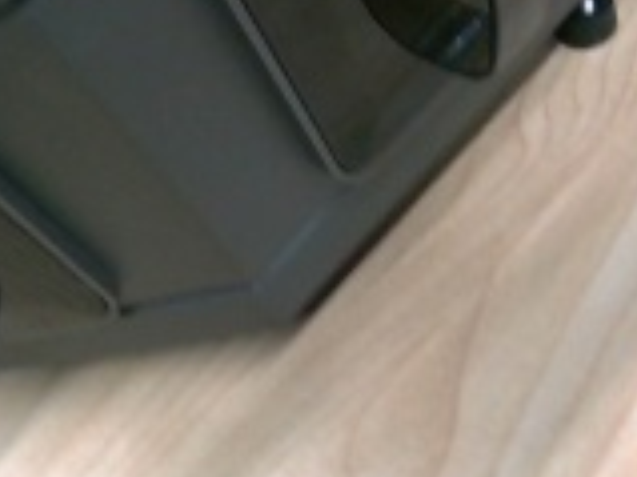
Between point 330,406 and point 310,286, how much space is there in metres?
0.03

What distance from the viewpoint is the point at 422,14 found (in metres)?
0.18

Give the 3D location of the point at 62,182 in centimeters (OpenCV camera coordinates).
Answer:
(-5.0, -1.1, 16.7)

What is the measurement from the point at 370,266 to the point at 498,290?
3.5cm

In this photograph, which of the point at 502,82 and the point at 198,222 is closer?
the point at 198,222

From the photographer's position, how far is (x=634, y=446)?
0.641 ft

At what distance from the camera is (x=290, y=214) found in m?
0.20

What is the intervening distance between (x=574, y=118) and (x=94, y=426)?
0.16 m

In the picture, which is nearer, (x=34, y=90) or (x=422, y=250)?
(x=34, y=90)

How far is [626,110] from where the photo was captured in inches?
9.45

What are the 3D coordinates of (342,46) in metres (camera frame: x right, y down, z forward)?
(0.004, -0.038, 0.177)

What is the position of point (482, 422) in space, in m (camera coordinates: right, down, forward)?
(0.039, 0.044, 0.208)

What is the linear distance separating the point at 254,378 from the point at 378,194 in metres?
0.06

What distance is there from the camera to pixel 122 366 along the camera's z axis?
0.25 metres

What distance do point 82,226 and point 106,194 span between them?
0.041 ft

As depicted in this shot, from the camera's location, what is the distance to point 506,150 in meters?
0.24

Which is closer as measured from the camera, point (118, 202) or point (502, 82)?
point (118, 202)

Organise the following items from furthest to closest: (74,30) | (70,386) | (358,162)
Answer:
1. (70,386)
2. (358,162)
3. (74,30)

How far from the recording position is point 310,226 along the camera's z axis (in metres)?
0.20

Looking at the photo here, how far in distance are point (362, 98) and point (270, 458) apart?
9.3 cm

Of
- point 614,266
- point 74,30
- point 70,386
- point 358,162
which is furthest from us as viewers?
point 70,386

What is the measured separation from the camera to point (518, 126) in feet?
0.81

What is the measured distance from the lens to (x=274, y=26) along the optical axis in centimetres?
16.1
